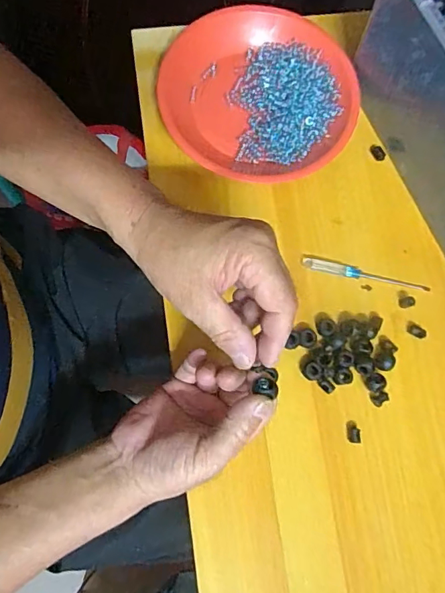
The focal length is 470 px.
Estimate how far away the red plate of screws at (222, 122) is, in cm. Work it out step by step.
Edge pixels: (155, 93), (359, 93)
Actual span ≈ 21.0 cm
Span in the image = 359 - 155 = 204 px
Distance from the camera = focal length * actual span / span in the image = 470 * 21.0 / 204 = 48.4 cm
